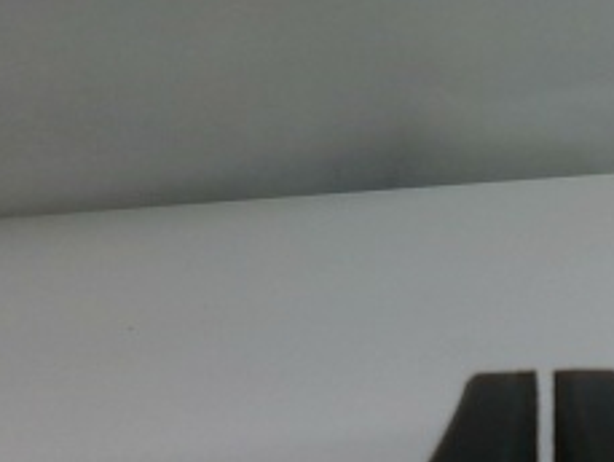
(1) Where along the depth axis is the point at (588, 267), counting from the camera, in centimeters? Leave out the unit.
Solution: 52.3
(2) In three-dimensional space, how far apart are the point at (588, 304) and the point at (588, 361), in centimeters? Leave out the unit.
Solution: 4.1
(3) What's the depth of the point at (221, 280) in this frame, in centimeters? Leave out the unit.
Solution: 54.7
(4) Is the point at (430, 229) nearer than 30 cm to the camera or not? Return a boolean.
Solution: false
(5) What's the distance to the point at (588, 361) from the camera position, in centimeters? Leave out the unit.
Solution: 46.1
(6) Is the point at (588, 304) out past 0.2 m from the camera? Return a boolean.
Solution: true
